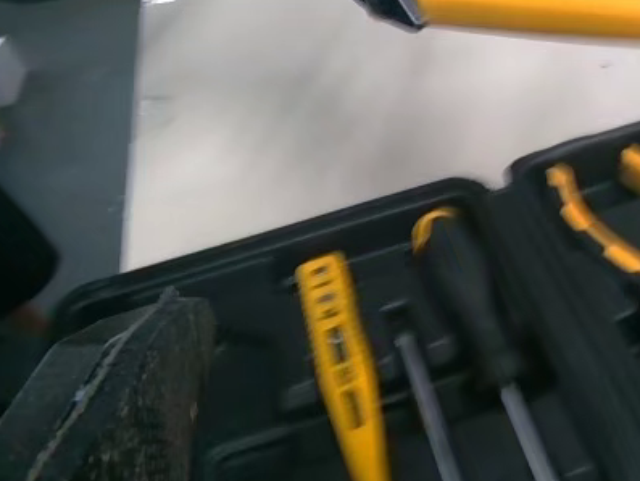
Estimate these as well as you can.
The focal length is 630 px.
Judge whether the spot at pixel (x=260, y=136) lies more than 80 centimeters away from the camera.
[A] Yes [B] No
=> [B] No
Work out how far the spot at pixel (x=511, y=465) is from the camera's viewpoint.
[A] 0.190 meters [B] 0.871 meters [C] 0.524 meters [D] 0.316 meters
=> [A] 0.190 meters
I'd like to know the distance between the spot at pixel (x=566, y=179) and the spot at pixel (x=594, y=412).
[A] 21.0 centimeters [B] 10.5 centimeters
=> [B] 10.5 centimeters
